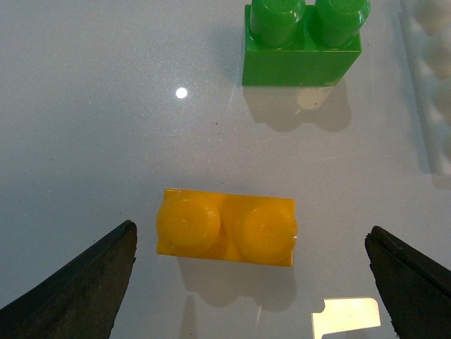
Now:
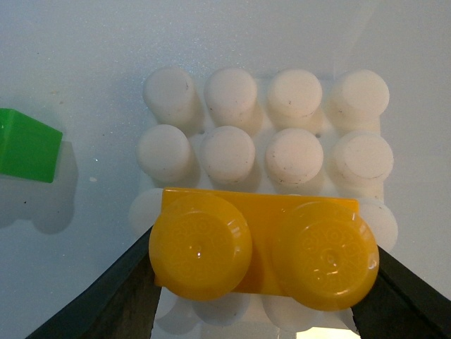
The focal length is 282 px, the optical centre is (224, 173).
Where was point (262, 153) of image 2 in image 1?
out of view
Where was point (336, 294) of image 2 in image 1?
moved
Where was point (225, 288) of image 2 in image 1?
moved
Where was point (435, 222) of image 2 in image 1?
out of view
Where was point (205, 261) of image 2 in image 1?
moved
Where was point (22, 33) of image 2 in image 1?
out of view
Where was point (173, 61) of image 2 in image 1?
out of view
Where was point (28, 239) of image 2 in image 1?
[320, 136]
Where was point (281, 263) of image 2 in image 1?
moved
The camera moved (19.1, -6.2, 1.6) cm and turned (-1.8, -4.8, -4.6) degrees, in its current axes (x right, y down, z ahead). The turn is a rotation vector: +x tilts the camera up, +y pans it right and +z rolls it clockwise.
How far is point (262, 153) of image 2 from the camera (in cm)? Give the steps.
Same point in image 1: out of view, so can't triangulate
Estimated depth ≈ 14.2 cm
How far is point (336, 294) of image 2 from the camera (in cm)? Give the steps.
Same point in image 1: it moved, so can't triangulate
Estimated depth ≈ 6.5 cm
